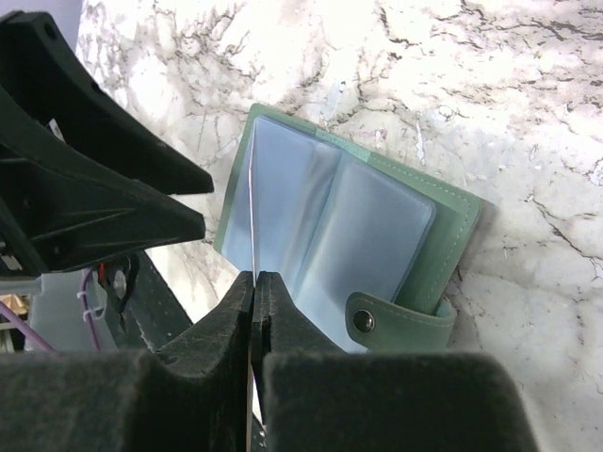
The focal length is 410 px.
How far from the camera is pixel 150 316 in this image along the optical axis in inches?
15.02

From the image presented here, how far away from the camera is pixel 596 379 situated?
0.445 ft

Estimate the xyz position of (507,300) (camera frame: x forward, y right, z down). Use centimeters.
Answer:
(15.5, 7.6, 2.8)

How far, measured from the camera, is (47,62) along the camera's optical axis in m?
0.184

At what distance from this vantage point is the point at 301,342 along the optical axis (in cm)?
8.2

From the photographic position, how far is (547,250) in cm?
14.6

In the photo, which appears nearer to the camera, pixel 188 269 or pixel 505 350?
pixel 505 350

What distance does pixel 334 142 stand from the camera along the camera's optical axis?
212mm

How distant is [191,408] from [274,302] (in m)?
0.062

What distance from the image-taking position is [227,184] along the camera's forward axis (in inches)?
10.61

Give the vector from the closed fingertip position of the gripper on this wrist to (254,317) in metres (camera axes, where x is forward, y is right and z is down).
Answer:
(-0.048, 0.004, 0.003)

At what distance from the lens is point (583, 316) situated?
0.138 meters

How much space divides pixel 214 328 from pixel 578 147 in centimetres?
13.1

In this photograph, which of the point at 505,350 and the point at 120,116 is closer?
the point at 505,350

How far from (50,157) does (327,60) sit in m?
0.144

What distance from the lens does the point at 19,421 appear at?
0.029m

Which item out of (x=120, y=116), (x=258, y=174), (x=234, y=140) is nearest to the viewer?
(x=120, y=116)

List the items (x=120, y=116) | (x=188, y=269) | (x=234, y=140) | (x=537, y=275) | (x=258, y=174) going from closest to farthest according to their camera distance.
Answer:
1. (x=537, y=275)
2. (x=120, y=116)
3. (x=258, y=174)
4. (x=234, y=140)
5. (x=188, y=269)

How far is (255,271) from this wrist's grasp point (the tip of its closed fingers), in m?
0.098

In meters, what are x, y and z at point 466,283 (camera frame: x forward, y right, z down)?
(0.166, 0.066, 0.023)

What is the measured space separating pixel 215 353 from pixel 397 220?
0.375ft

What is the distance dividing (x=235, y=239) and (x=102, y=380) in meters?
0.233

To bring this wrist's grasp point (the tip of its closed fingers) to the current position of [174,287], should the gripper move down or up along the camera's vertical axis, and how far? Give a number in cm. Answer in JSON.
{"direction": "down", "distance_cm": 3.4}

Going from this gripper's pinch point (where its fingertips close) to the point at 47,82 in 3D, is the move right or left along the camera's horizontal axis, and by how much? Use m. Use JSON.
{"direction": "left", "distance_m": 0.108}

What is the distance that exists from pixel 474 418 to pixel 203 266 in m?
0.295

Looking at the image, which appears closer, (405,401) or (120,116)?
(405,401)

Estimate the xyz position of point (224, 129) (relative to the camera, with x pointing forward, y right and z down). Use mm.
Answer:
(289, -55, -69)
